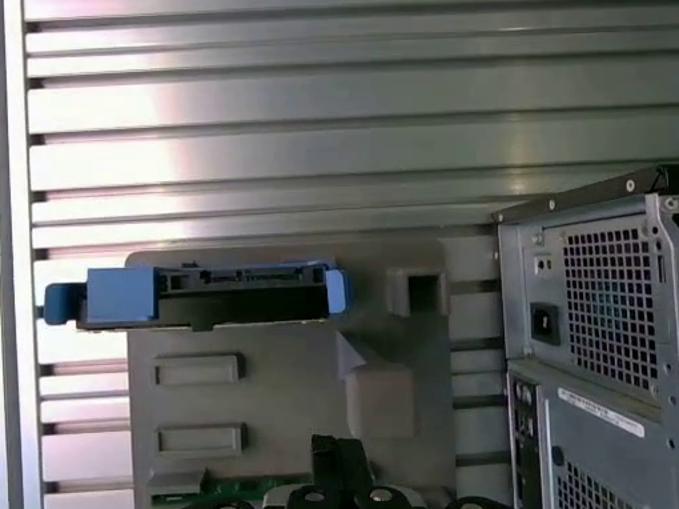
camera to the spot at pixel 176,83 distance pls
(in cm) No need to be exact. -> about 36 cm
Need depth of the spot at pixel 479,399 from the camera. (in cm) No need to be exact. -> about 38 cm
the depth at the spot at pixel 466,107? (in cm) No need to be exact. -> about 38 cm
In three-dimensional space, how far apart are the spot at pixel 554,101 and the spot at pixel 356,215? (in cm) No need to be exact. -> about 16 cm
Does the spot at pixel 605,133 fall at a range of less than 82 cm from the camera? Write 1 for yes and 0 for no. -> 1
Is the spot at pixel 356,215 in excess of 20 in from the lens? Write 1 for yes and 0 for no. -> 0
